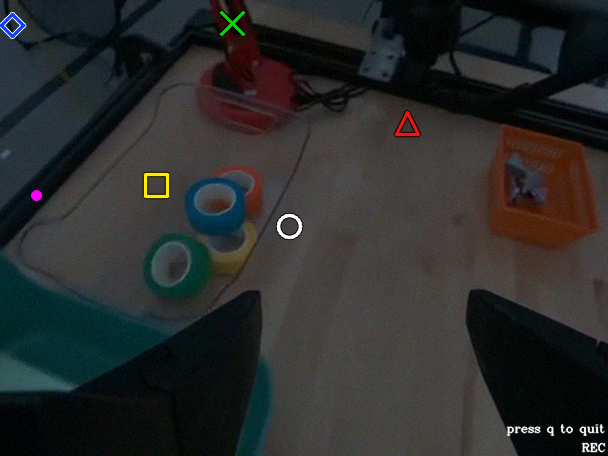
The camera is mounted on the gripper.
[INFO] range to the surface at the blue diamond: 203cm
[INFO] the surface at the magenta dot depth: 47cm
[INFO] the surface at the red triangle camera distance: 60cm
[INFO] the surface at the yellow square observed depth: 50cm
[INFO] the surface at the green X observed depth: 53cm
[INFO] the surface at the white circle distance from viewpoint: 47cm
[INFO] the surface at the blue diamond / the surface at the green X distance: 211cm
